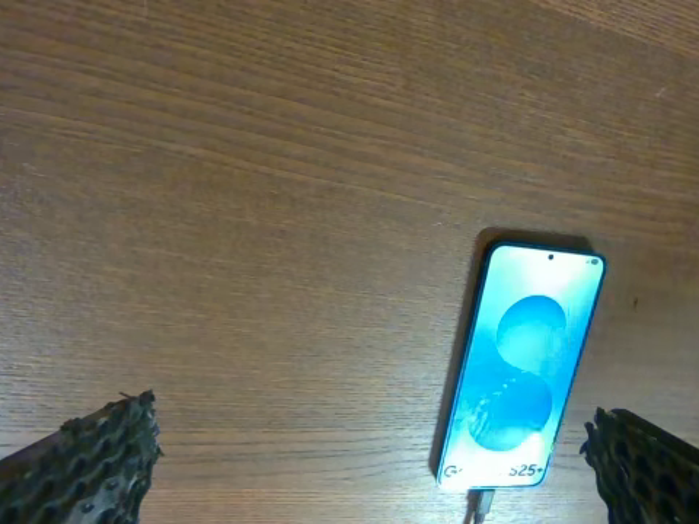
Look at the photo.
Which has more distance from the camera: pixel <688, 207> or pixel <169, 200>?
Pixel <688, 207>.
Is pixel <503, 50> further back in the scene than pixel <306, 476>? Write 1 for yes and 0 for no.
0
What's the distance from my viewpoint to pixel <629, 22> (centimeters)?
23.6 cm.
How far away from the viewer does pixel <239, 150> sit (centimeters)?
22.2 cm.
